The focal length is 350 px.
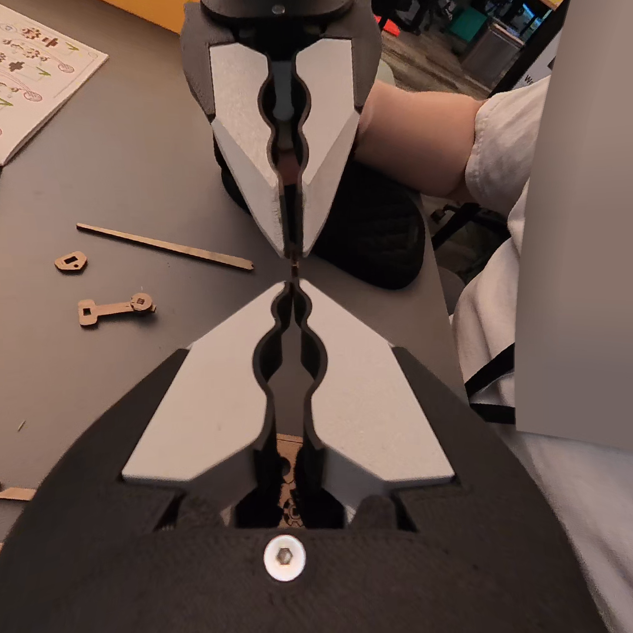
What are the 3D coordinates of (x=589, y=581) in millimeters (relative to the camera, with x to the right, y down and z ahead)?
(145, 143, 201)

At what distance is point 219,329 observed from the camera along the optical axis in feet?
0.334

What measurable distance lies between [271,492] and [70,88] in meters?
0.303

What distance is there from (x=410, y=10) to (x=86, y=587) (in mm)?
2464

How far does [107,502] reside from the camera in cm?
5.9

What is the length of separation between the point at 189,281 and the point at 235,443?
0.528ft

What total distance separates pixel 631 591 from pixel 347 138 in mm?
255

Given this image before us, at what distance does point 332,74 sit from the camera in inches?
5.93

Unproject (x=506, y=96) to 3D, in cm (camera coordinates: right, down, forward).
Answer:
(16.9, -19.9, 32.9)

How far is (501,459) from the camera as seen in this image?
7.0 cm

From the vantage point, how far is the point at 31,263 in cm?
17.1

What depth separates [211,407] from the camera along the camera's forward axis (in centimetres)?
7.7

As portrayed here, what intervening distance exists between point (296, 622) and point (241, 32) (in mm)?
205

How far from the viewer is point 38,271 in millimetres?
171

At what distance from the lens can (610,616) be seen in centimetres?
19.1

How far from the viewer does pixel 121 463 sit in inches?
2.55

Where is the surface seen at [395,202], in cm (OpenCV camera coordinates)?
(7.0, -10.5, 32.9)

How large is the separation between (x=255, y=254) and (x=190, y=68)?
0.117 meters
